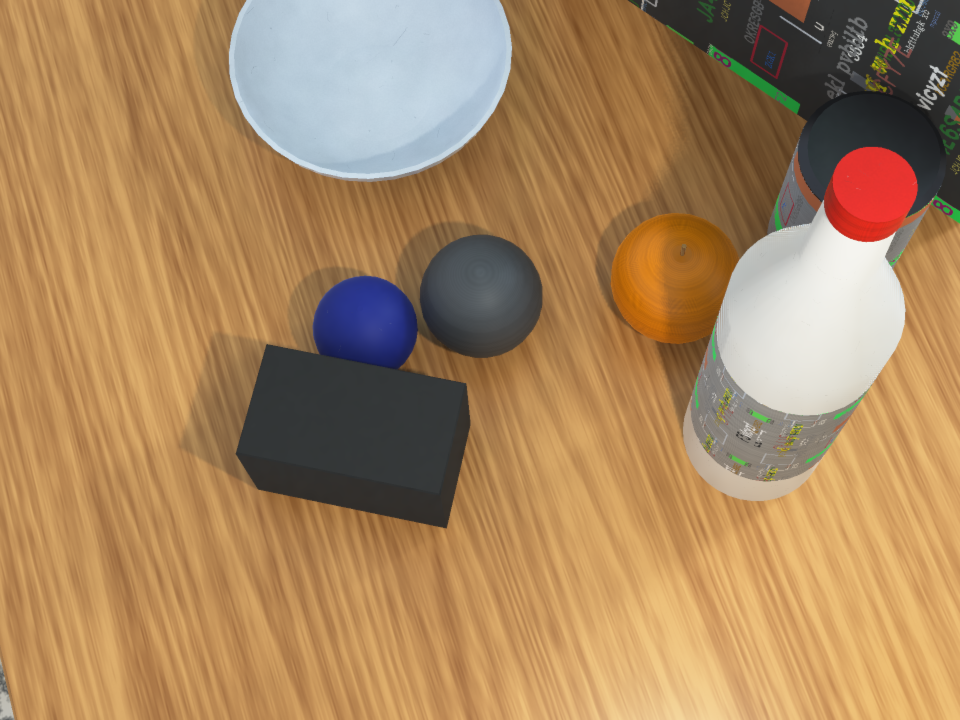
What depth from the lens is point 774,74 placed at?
86.8 centimetres

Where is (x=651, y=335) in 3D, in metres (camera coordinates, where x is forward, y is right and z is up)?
(0.809, 0.092, 0.013)

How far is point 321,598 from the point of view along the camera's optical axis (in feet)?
2.610

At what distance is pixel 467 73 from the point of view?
886 millimetres

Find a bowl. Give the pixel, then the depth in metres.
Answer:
(369,80), 0.897 metres

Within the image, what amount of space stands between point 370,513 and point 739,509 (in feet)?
0.649

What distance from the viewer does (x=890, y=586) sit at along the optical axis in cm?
79.0

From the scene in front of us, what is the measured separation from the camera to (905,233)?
30.37 inches

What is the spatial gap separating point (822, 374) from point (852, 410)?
0.075 metres

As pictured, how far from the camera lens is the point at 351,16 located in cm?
90.5

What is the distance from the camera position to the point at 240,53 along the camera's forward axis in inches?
33.86

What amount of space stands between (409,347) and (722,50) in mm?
264

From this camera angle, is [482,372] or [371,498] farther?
[482,372]

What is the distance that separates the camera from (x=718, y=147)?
0.880 metres

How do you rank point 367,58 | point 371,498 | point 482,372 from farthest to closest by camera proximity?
point 367,58, point 482,372, point 371,498

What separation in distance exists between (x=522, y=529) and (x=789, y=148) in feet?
0.905

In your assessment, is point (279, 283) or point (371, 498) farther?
point (279, 283)

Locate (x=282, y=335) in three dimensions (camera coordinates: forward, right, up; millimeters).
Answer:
(847, -111, 14)
